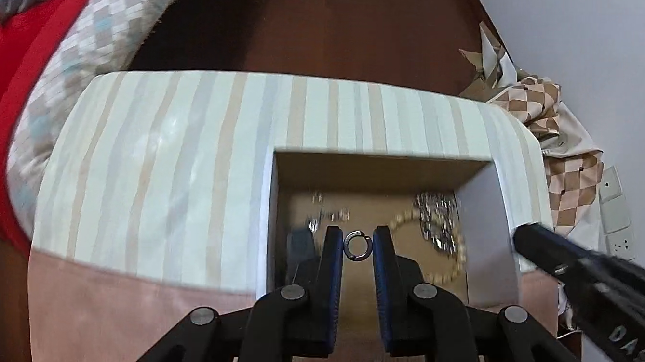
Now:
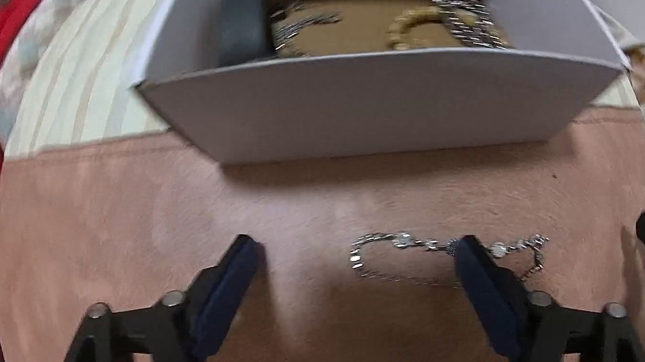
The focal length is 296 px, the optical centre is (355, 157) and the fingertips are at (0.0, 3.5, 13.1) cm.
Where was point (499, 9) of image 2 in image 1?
[464, 210]
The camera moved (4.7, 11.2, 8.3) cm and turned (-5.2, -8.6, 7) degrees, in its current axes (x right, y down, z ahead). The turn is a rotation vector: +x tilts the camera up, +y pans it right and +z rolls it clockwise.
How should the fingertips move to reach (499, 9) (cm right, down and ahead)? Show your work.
In image 1: (464, 210)
Lens distortion: too large to triangulate
Depth ≈ 16.2 cm
Right of the camera ≈ 9.6 cm
Down from the camera ≈ -9.8 cm
Offset = (right, down, depth) - fingertips = (9.6, -9.8, 16.2) - (0.0, 3.5, 13.1) = (9.6, -13.3, 3.1) cm
Between the fingers? no
